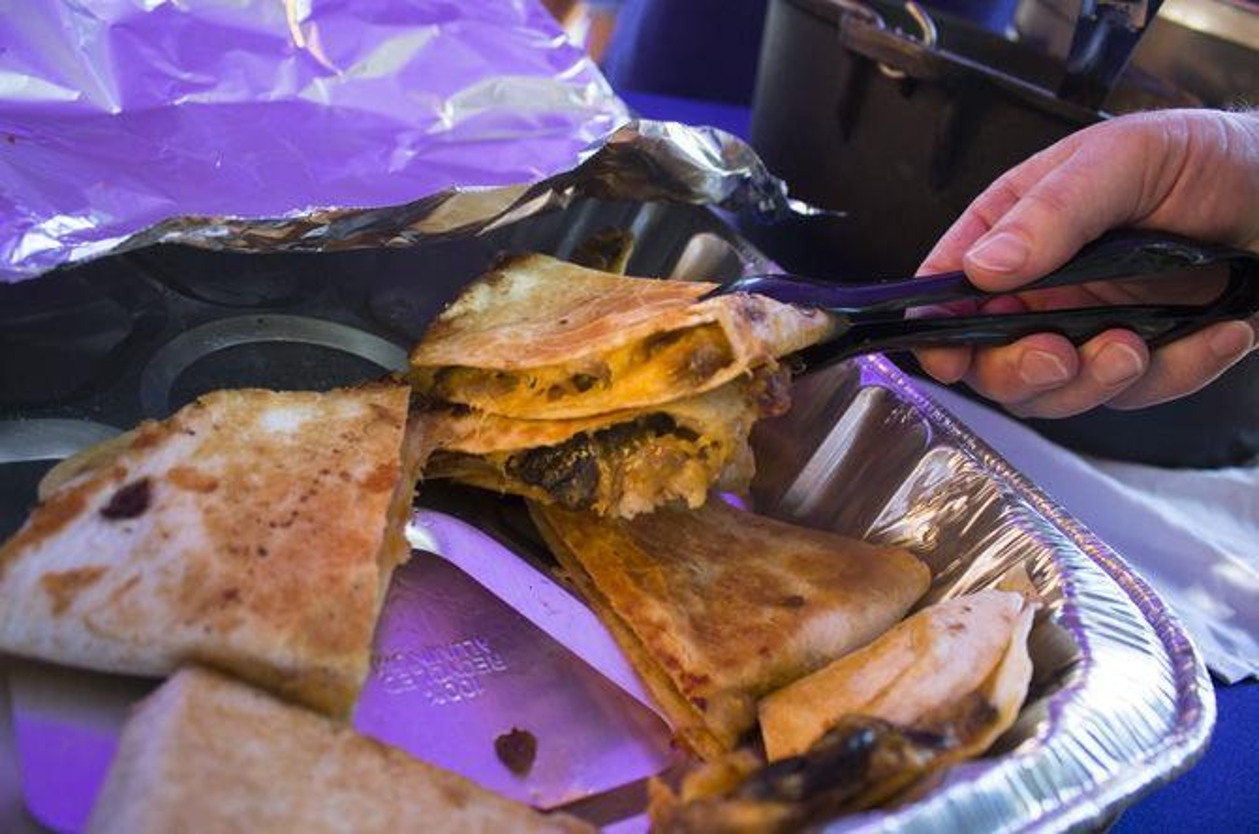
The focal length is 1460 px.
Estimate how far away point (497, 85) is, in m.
0.55
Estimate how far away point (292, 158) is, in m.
0.49
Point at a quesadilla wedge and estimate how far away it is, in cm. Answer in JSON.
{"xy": [596, 342], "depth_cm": 38.1}
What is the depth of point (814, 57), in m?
0.56
